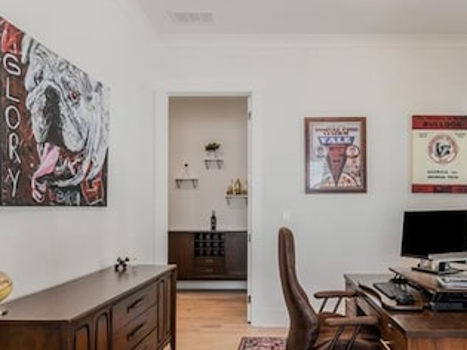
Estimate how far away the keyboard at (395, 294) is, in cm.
233.7
